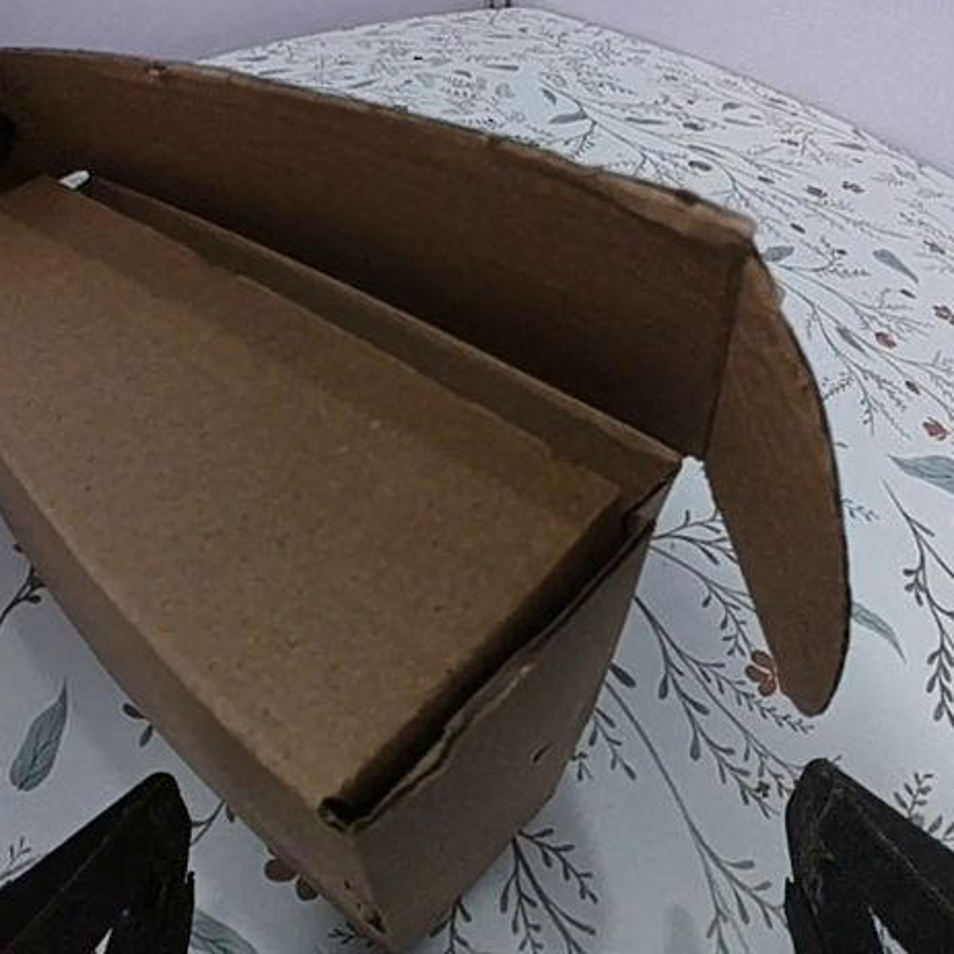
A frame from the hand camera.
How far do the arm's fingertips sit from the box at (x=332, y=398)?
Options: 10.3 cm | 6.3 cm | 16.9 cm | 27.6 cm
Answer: 6.3 cm
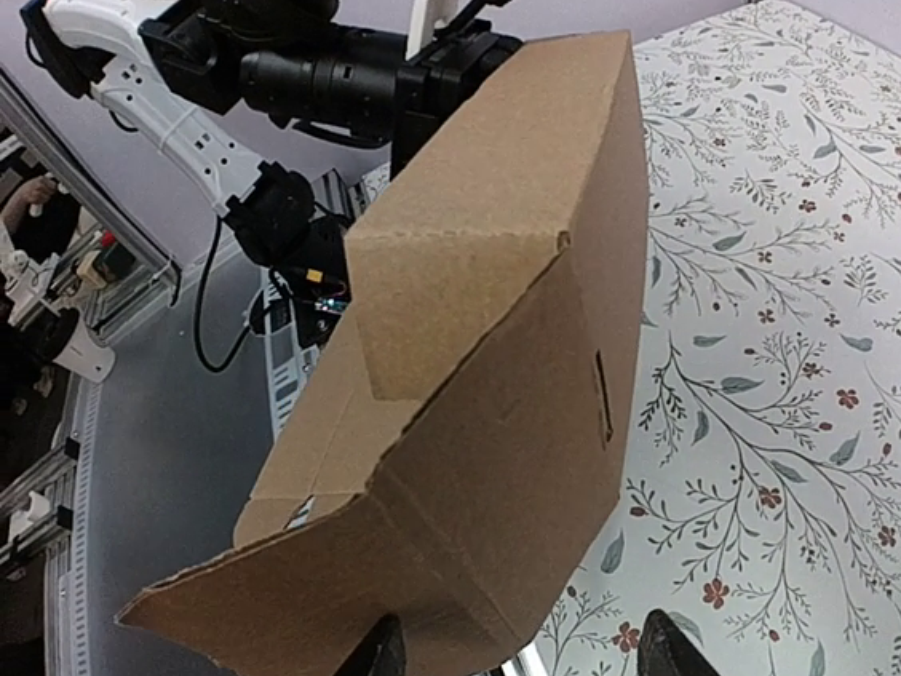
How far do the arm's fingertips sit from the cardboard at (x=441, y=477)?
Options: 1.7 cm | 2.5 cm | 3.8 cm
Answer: 3.8 cm
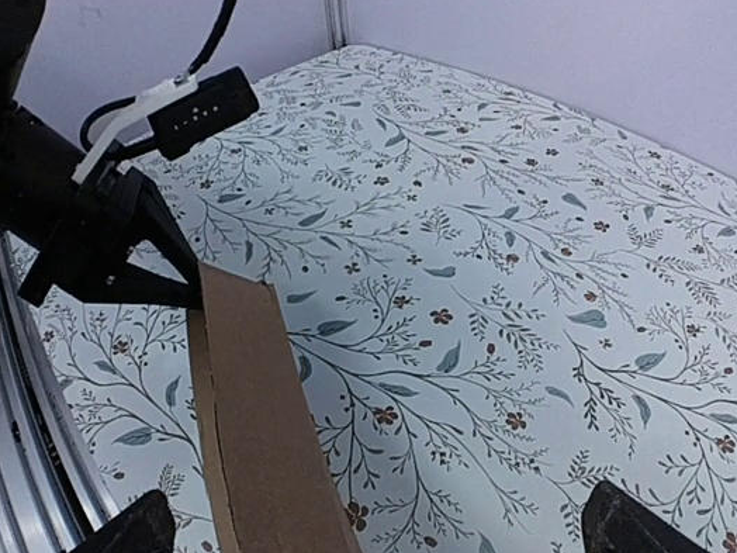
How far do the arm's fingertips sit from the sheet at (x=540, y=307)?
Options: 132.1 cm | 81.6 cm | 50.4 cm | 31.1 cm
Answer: 31.1 cm
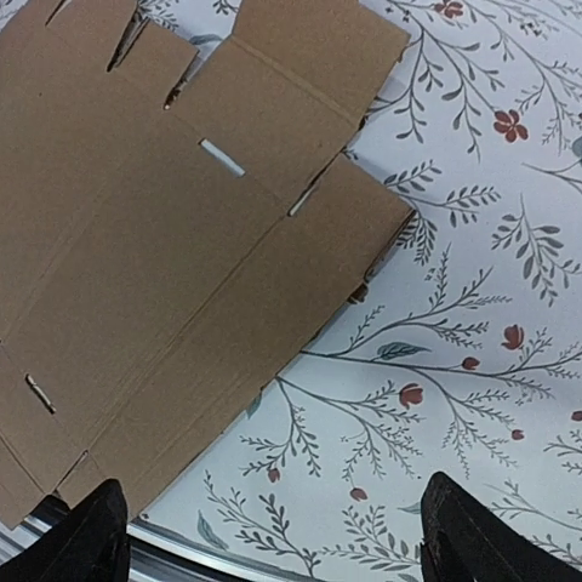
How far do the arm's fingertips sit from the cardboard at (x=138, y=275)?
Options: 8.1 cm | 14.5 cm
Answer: 14.5 cm
